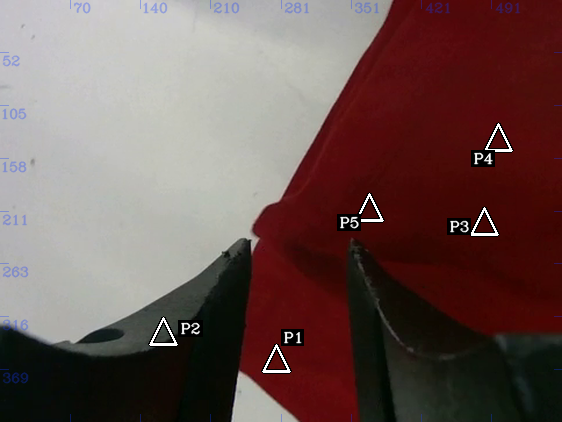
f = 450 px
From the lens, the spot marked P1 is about 22.9 centimeters away.
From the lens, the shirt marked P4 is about 14.5 centimeters away.
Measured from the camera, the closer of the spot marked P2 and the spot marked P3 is the spot marked P2.
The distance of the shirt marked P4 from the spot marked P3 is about 2.9 centimeters.
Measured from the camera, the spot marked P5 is 16.8 centimeters away.
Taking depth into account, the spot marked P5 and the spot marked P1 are 10.3 centimeters apart.
